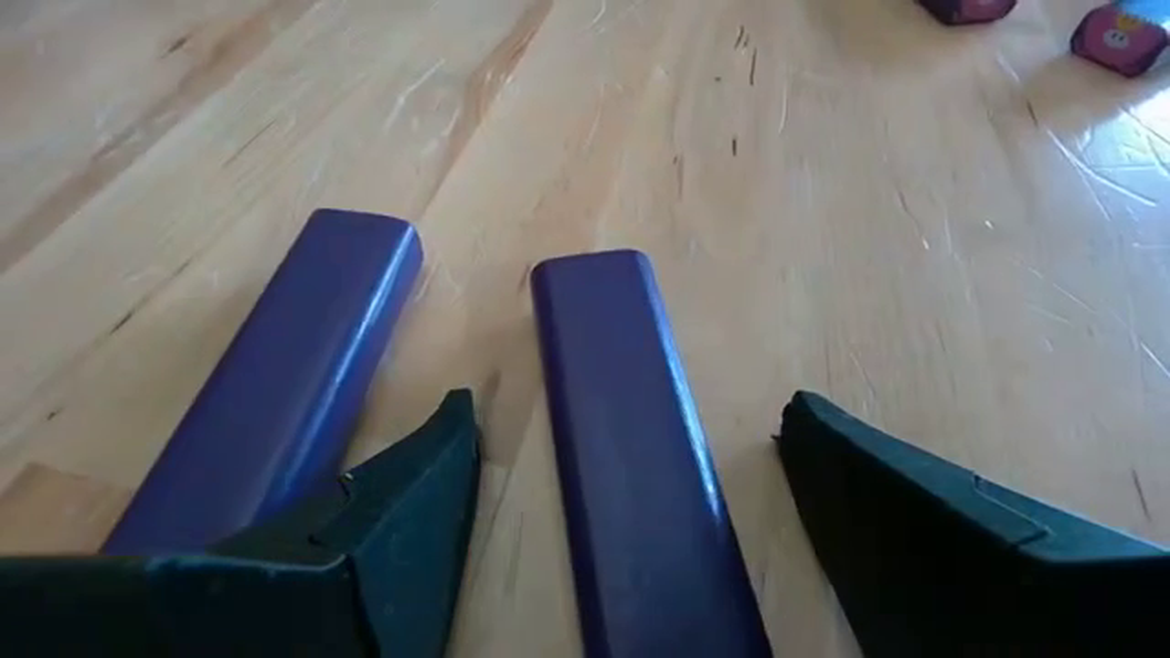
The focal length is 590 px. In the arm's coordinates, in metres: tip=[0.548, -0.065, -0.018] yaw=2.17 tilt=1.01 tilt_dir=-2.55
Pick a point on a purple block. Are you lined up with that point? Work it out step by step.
Purple block: at (629, 439)
Where the gripper would land, going straight down: (644, 431)
Error right in the picture ≈ -0.004 m
Error up in the picture ≈ -0.008 m
Picture right, in the arm's axes = (cos(yaw), sin(yaw)) = (cos(2.17), sin(2.17)) = (-0.564, 0.826)
Picture up, in the arm's axes = (-sin(yaw), cos(yaw)) = (-0.826, -0.564)
Move = error right × picture right + error up × picture up = -0.004 × (-0.564, 0.826) + (-0.008) × (-0.826, -0.564) = (0.009, 0.001) m
Target = tip + move = (0.548, -0.065) + (0.009, 0.001) = (0.557, -0.064) m
Distance to move = √(0.009² + 0.001²) = 0.009 m
Lined up (within 0.02 m)? 0.009 < 0.02, so yes
